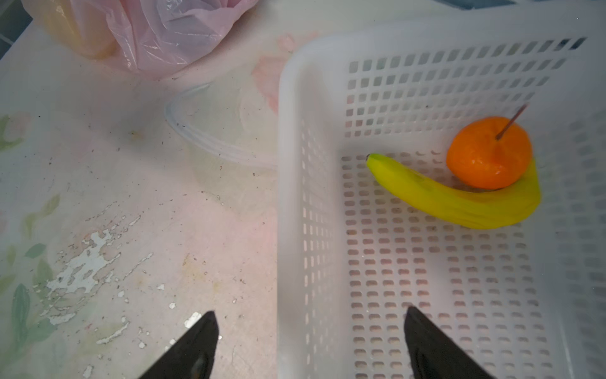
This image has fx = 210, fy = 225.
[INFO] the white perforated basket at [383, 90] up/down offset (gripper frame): up: 8.2 cm
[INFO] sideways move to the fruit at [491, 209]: right: 16.5 cm
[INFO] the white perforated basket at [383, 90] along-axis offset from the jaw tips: 14.2 cm
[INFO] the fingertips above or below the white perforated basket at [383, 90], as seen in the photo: below
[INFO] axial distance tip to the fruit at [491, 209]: 10.2 cm
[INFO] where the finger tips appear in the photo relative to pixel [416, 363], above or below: above
